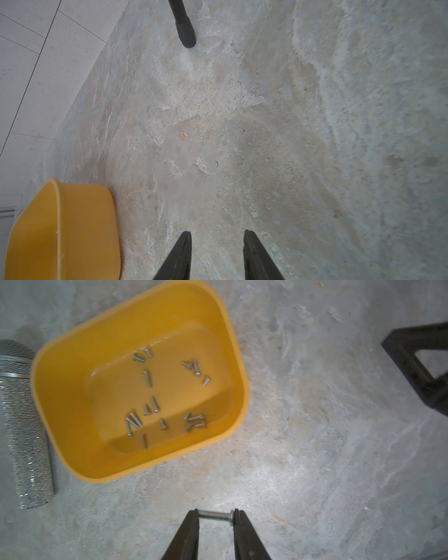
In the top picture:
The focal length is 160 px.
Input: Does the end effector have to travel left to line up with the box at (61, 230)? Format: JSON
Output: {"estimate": true}
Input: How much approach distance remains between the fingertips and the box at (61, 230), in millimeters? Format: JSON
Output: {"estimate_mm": 47}
